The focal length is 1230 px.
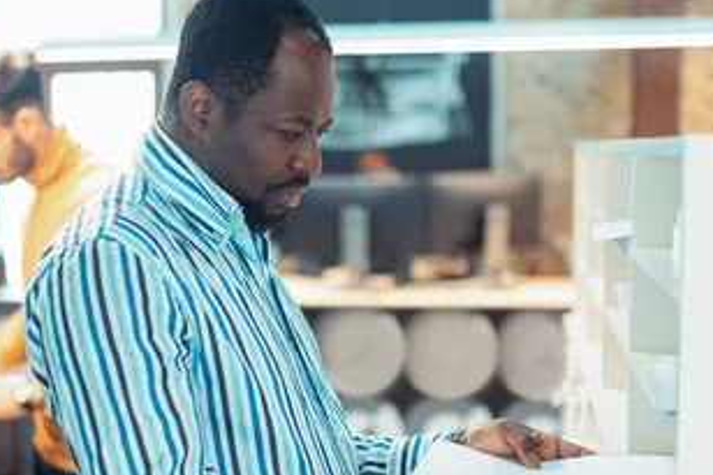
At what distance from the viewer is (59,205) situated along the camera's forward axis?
2564mm

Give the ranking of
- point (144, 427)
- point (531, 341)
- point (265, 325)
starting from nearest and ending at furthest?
point (144, 427), point (265, 325), point (531, 341)

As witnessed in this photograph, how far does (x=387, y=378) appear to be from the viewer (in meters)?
5.41

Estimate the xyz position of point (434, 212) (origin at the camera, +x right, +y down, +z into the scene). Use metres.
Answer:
(0.36, -0.12, 5.77)

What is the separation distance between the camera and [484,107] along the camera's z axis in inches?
254

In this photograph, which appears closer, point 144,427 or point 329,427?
point 144,427

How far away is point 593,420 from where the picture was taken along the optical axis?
2641 millimetres

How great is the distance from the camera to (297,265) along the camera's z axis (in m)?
5.76

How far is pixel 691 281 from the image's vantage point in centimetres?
145

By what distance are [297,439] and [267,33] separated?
43 cm

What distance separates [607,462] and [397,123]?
500 centimetres

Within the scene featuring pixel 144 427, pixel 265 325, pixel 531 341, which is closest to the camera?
pixel 144 427

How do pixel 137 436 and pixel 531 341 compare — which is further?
pixel 531 341

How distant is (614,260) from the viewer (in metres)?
2.60

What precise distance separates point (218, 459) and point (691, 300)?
58 cm

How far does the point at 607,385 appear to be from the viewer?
2462 millimetres

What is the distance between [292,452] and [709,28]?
5.03 ft

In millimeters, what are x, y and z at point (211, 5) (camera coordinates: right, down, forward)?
(-158, -251, 1347)

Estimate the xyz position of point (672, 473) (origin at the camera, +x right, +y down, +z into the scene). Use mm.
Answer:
(376, 282, 1496)

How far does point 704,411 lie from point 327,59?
597 millimetres

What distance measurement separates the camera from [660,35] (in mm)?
2487

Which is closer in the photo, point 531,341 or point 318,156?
point 318,156

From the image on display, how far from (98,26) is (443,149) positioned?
1.97 metres
